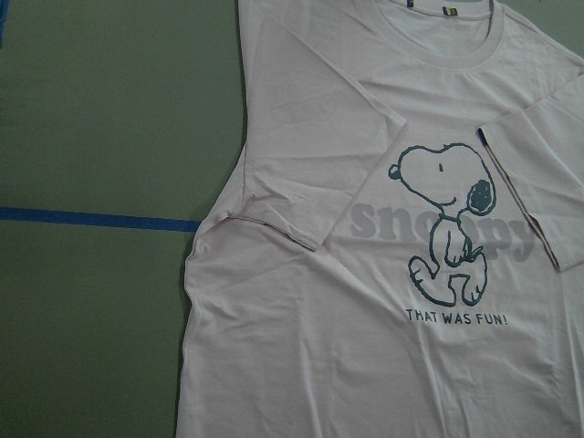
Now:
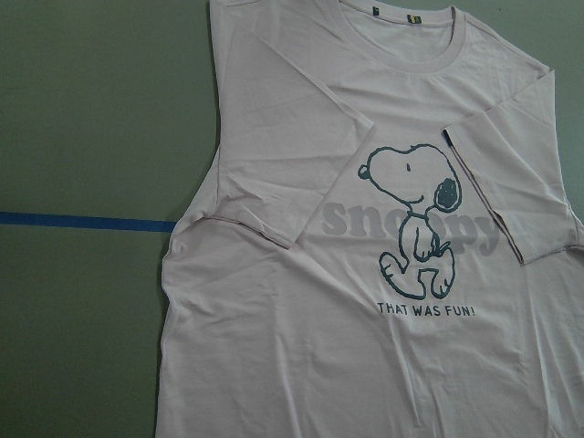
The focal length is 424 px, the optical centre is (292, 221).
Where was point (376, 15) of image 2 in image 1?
[410, 7]
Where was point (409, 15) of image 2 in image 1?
[444, 7]
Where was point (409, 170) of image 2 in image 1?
[441, 170]
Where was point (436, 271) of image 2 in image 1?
[468, 277]
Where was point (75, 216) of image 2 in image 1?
[97, 214]
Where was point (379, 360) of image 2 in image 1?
[406, 370]
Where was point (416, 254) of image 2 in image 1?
[447, 258]
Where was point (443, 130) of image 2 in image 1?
[478, 128]
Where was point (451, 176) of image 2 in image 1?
[485, 177]
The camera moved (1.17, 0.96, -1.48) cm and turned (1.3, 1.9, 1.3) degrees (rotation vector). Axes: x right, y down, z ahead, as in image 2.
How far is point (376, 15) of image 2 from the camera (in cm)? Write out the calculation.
In image 1: (410, 7)
Lens distortion: small
Corrected for the turn = (410, 7) rotated by (-1.3, -1.9, -1.3) degrees = (389, 18)
Shift in x = 389 - 376 = 13 px
Pixels from centre = 389 - 292 = 97 px
Depth = (focal length * move right - pixels from centre * move ahead) / shift = (424 * 1.17 - 97 * (-1.48)) / 13 = (496.08 - (-143.56)) / 13 = 639.64 / 13 = 49.2 cm
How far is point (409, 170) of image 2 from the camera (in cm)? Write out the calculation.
In image 1: (441, 170)
Lens distortion: small
Corrected for the turn = (441, 170) rotated by (-1.3, -1.9, -1.3) degrees = (424, 177)
Shift in x = 424 - 409 = 15 px
Pixels from centre = 424 - 292 = 132 px
Depth = (focal length * move right - pixels from centre * move ahead) / shift = (424 * 1.17 - 132 * (-1.48)) / 15 = (496.08 - (-195.36)) / 15 = 691.44 / 15 = 46.1 cm
